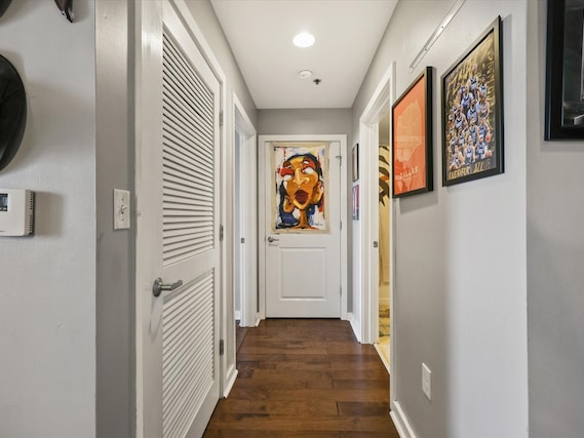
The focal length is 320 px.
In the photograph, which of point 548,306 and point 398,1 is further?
point 398,1

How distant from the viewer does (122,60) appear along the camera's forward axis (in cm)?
95

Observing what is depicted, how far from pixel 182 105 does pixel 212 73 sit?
55 cm

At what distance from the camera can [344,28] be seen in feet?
6.81

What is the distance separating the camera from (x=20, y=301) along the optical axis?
33.2 inches

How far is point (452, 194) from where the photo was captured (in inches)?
46.7

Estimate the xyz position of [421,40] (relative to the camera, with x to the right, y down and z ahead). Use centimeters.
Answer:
(60, -83, 147)

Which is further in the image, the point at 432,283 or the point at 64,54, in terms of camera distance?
the point at 432,283

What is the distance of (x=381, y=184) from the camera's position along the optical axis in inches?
168

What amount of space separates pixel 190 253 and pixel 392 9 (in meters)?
1.81

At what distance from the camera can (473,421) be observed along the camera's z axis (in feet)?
3.42

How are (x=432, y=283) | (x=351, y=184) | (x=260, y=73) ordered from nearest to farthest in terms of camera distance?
1. (x=432, y=283)
2. (x=260, y=73)
3. (x=351, y=184)

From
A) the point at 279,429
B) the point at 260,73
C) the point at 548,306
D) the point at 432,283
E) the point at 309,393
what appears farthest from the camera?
the point at 260,73

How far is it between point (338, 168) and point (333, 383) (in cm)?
213

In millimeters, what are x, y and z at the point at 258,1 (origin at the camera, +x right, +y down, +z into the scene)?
(-191, -1235, 1817)

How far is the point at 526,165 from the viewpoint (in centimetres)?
79

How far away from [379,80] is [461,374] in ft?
6.24

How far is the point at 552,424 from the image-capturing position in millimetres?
791

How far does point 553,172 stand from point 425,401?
1.14 m

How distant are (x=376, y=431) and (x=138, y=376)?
4.41 feet

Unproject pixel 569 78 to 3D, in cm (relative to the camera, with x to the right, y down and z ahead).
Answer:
(67, -34, 77)

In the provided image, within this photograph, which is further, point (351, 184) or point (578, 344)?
point (351, 184)

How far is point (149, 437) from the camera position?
1.10m
